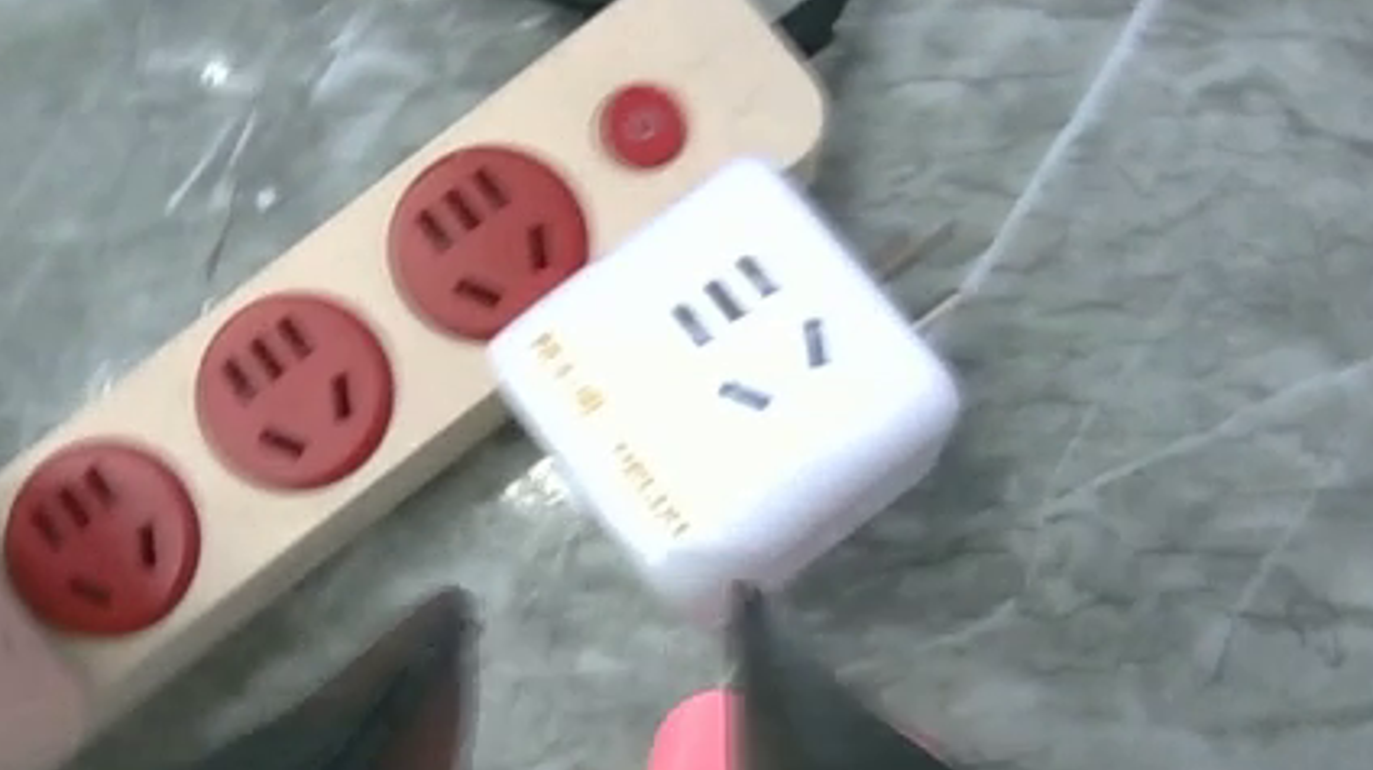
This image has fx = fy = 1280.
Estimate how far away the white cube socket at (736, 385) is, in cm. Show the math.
Physical size ≈ 5.7 cm
Edges: (583, 503), (876, 279)
Size in the image = √((876 - 583)² + (503 - 279)²) = 369 px
Distance from the camera = focal length × physical size / size in the image = 1280 × 5.7 / 369 = 19.8 cm
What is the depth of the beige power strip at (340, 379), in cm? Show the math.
Physical size ≈ 17.4 cm
Edges: (37, 612), (785, 39)
Size in the image = √((785 - 37)² + (612 - 39)²) = 942 px
Distance from the camera = focal length × physical size / size in the image = 1280 × 17.4 / 942 = 23.6 cm
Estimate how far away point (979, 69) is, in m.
0.261
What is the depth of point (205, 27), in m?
0.288
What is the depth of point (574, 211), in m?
0.234
